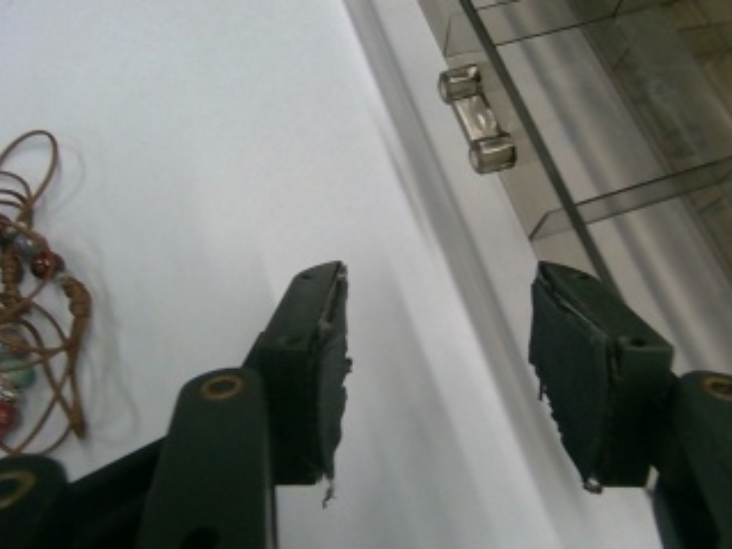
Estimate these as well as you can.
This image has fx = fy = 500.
The picture puts the small drawer knob at (476,117) at a depth of 5.5 in.
Checking the spot at (545,513) against the spot at (293,108), the farther from the camera turns out to be the spot at (293,108).
The spot at (133,344) lies at roughly 5.9 in from the camera.
Looking through the camera, the spot at (21,325) is about 5.7 in away.
